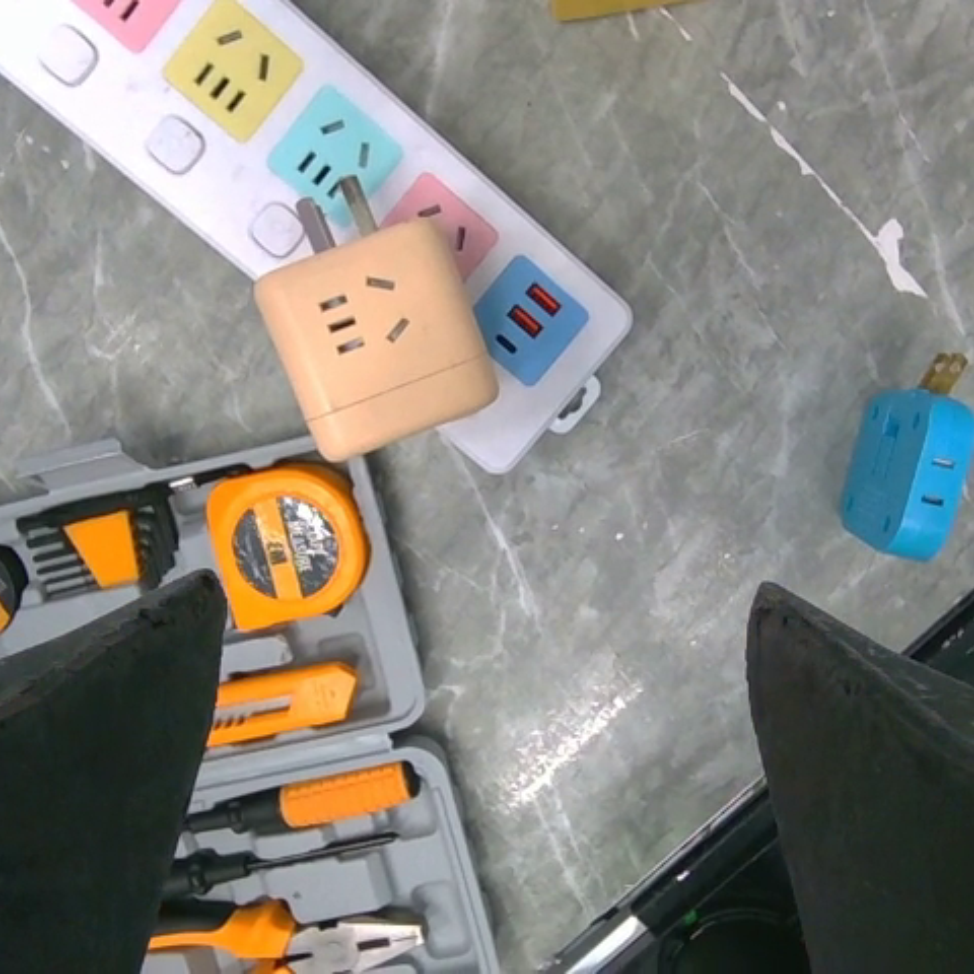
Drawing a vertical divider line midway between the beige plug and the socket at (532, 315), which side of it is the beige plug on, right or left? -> left
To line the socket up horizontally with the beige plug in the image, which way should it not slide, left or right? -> right
